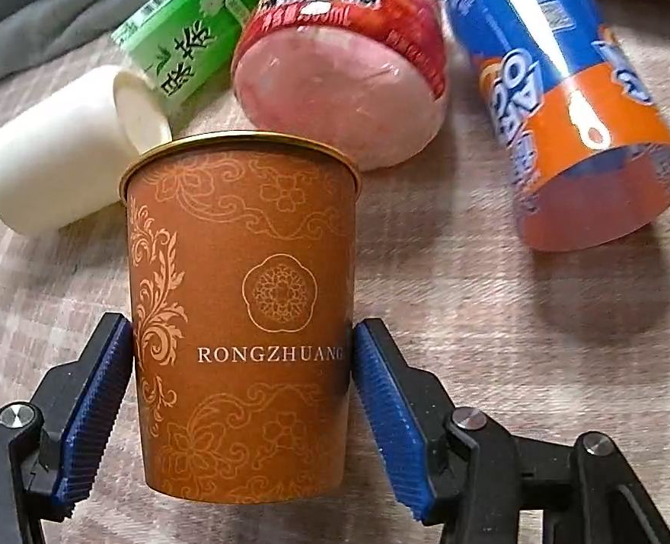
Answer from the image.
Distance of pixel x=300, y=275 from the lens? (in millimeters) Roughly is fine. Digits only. 99
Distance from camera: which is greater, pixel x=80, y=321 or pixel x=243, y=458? pixel x=80, y=321
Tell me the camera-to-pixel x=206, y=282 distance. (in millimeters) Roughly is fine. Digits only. 94
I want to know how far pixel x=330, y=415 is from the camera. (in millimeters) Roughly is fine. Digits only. 106
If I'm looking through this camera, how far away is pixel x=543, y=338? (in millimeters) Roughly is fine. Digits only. 154
